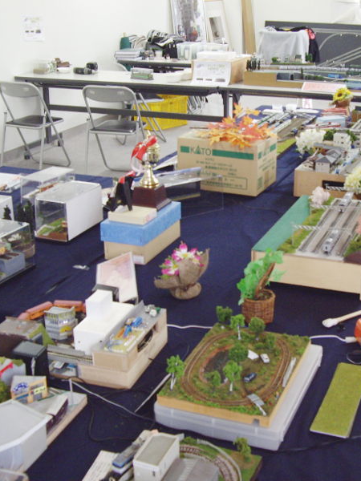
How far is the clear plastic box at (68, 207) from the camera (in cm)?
228.5
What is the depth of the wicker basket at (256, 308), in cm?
169.8
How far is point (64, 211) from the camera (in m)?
2.227
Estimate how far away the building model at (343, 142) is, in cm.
296.4
